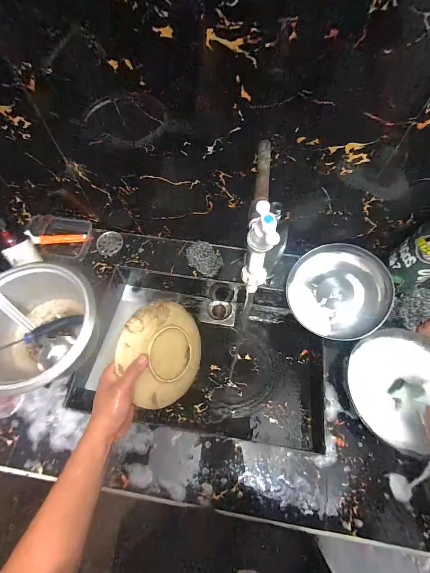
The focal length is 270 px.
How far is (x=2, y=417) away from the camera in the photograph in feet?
1.758

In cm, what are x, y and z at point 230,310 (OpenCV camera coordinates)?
(4.4, 7.1, 77.8)

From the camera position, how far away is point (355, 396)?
61.6 centimetres

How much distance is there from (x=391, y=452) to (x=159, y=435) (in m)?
0.437

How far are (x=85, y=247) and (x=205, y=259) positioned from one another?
12.90 inches

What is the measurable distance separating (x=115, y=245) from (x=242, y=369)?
46.7 cm

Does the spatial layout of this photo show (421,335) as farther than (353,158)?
Yes

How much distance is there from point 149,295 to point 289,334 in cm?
41.5

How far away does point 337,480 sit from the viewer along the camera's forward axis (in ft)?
1.627

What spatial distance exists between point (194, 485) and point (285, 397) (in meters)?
0.268

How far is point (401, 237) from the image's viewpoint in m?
0.569

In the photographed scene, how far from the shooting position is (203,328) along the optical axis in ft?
2.399

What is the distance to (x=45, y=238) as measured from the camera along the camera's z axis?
2.280ft

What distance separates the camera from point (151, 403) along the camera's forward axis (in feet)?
1.475

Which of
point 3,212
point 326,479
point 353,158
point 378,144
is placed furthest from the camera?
point 3,212

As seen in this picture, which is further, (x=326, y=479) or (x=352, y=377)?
(x=352, y=377)

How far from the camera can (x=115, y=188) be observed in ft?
2.168

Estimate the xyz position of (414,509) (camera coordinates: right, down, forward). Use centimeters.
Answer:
(34.5, 38.7, 46.7)

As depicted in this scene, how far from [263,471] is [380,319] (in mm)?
389

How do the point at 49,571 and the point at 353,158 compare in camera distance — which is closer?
the point at 49,571

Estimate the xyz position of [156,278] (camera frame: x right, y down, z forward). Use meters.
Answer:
(-0.167, -0.023, 0.772)

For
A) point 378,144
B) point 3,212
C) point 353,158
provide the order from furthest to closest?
point 3,212 > point 378,144 > point 353,158

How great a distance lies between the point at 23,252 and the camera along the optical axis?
0.650 meters
